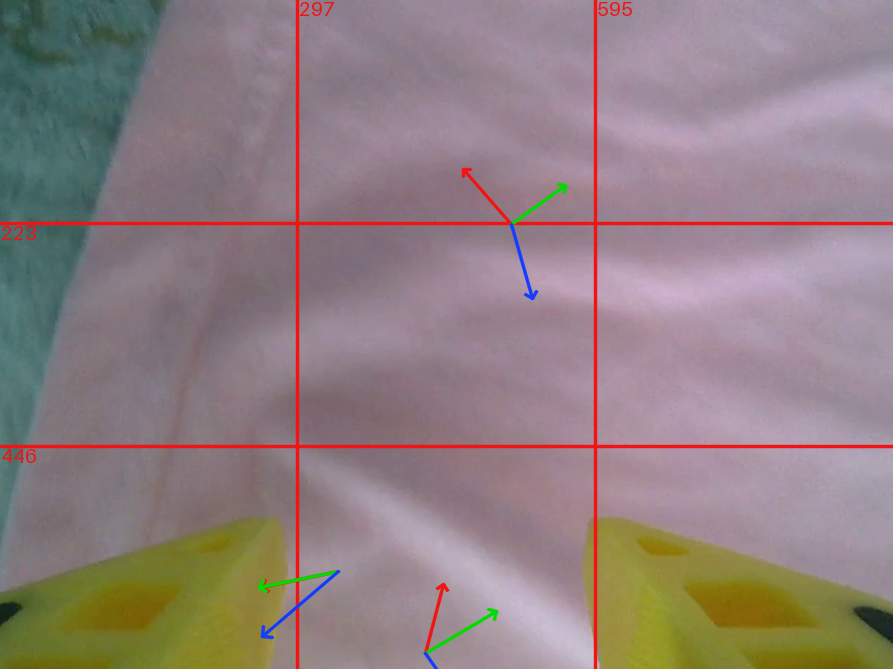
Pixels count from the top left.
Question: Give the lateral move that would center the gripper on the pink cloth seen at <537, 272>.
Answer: right 2.3 centimeters

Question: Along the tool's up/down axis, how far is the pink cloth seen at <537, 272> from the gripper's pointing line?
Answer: up 2.8 centimeters

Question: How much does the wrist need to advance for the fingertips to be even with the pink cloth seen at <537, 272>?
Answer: 5.2 centimeters

